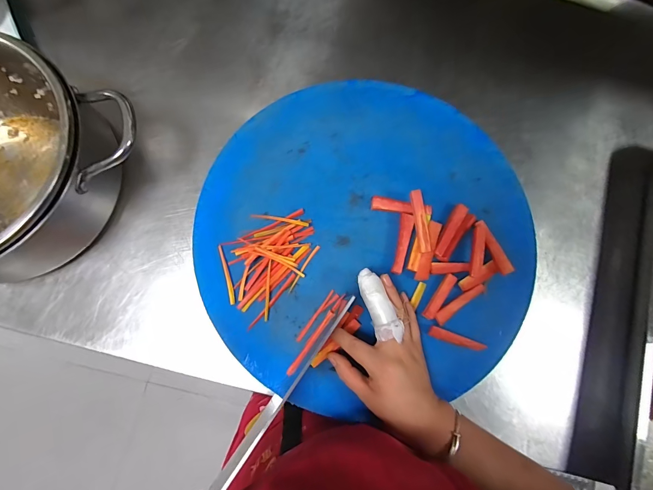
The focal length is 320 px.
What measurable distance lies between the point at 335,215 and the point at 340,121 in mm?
125

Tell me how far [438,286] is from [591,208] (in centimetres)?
33.6

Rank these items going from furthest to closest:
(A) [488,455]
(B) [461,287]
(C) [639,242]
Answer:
1. (C) [639,242]
2. (B) [461,287]
3. (A) [488,455]

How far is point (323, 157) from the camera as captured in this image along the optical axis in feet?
1.33

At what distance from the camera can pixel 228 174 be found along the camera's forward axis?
0.40 metres

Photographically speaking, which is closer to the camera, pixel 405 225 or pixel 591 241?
pixel 405 225

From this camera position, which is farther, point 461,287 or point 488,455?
point 461,287

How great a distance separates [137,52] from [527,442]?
0.80 m

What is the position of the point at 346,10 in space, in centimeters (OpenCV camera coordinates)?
(3.4, -39.9, 54.1)

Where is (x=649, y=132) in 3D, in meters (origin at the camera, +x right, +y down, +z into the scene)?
(0.581, -0.202, 0.572)

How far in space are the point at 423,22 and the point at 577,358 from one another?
22.71 inches

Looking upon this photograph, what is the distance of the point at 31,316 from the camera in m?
0.43

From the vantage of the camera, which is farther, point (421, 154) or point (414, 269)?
point (421, 154)

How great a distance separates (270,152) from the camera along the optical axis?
405 mm

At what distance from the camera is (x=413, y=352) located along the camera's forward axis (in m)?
0.34

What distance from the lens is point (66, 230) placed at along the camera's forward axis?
41.7 centimetres

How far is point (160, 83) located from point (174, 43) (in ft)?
0.23

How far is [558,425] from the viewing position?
440 mm

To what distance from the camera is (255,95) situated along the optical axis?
0.49 metres

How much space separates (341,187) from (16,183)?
0.46 meters

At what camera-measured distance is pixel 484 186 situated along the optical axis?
1.329 feet

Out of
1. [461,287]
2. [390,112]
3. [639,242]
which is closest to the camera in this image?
[461,287]

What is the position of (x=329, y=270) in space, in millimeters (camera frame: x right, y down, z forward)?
(4, 30, 380)
